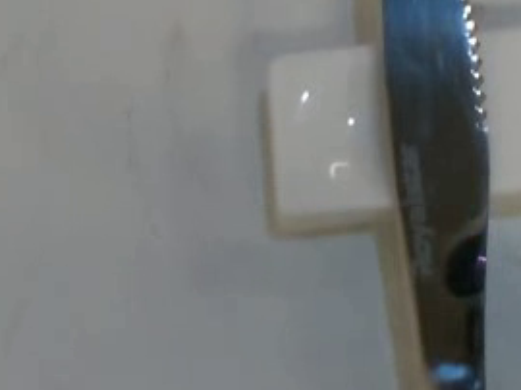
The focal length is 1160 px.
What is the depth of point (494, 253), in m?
0.226
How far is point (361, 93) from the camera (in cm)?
22.1
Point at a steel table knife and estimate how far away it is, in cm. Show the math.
Position in the image: (433, 74)
Endpoints: (404, 231), (487, 223)
Apparent size = sqrt((487 - 404)**2 + (231 - 223)**2) = 83 px
True size ~ 1.5 cm
Depth = focal length * true size / apparent size = 1160 * 1.5 / 83 = 21.0 cm
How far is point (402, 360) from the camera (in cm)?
22.7
